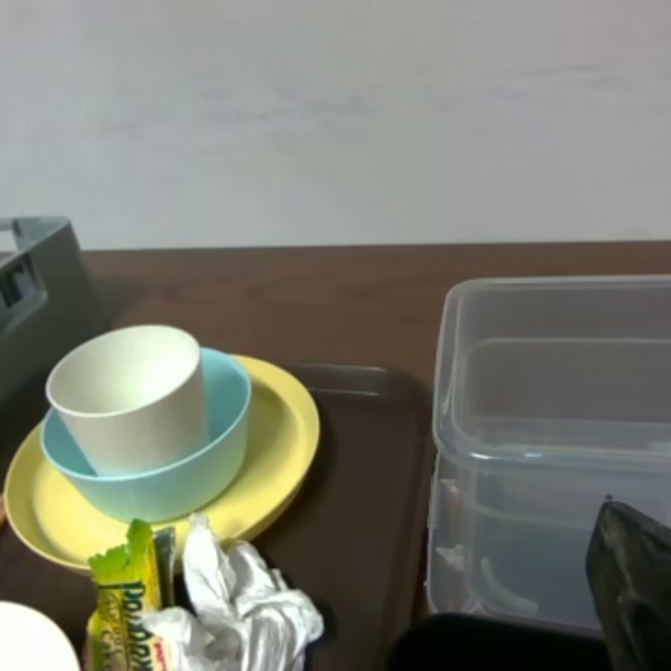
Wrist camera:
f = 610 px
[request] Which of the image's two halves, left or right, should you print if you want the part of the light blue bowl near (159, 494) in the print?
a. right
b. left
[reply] b
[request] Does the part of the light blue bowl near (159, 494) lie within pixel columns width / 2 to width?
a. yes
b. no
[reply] b
